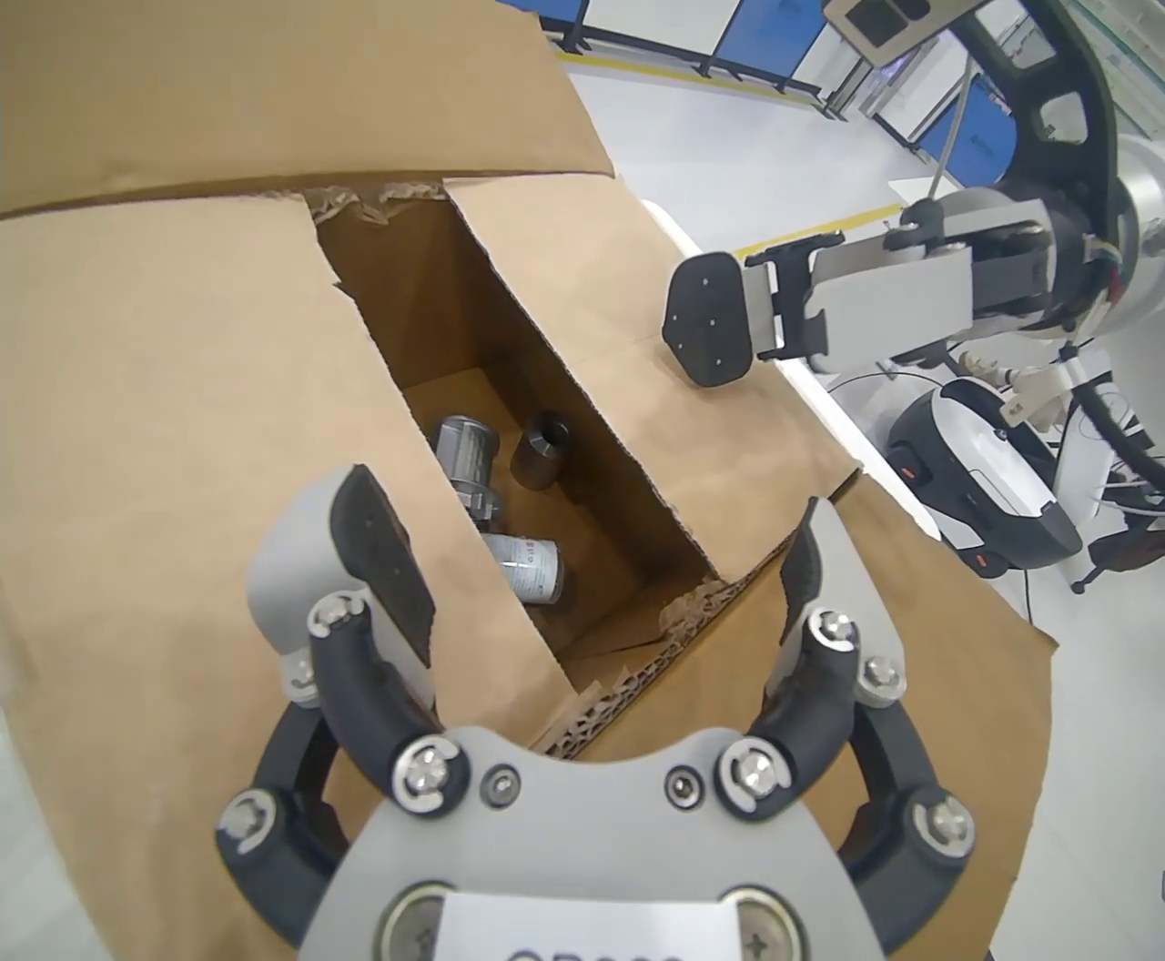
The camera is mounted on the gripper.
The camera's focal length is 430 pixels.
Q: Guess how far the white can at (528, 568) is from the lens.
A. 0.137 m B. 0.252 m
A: B
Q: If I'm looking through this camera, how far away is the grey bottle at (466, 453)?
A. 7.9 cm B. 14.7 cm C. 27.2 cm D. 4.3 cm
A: C
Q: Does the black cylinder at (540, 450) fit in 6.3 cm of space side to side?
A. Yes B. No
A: A
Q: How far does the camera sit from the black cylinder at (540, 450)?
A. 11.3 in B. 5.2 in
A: A
